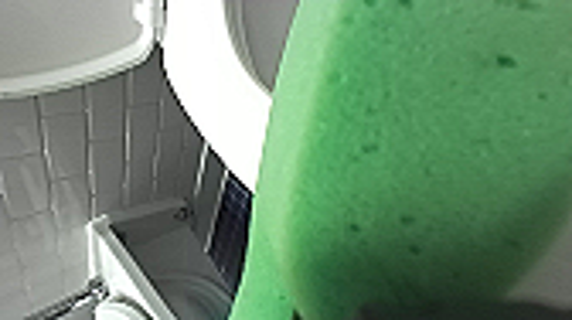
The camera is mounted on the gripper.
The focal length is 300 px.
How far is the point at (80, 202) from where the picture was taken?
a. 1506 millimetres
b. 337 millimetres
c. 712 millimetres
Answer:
c
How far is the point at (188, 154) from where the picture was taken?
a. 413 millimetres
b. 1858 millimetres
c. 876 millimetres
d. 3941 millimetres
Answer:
c
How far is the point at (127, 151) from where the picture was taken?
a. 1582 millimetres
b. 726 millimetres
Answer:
b
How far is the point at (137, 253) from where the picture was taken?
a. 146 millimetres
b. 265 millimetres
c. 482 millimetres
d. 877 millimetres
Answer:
d
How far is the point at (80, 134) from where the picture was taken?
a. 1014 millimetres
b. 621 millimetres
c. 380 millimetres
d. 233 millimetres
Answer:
b
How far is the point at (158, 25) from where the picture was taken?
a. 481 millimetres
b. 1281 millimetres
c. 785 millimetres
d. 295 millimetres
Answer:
d
